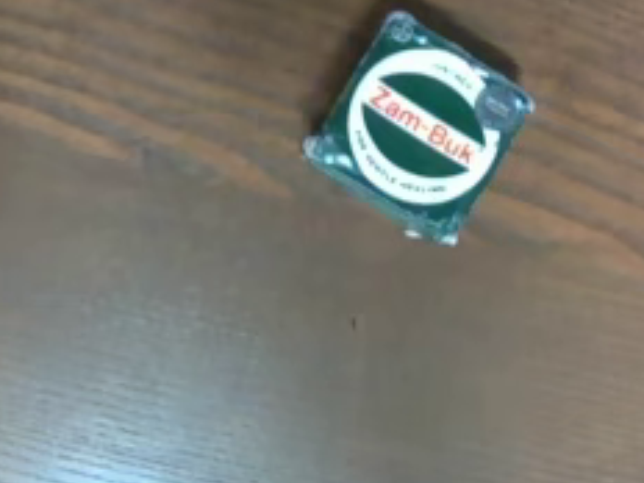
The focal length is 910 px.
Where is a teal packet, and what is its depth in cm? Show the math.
Position in the image: (412, 142)
Opposite edges: (372, 203), (468, 57)
Size in pixels = sqrt((468 - 372)**2 + (203 - 57)**2) = 175 px
Real size ~ 6.3 cm
Depth = focal length * real size / size in pixels = 910 * 6.3 / 175 = 32.8 cm
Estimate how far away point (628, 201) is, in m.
0.360
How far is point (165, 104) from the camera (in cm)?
33.5
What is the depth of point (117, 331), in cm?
33.4
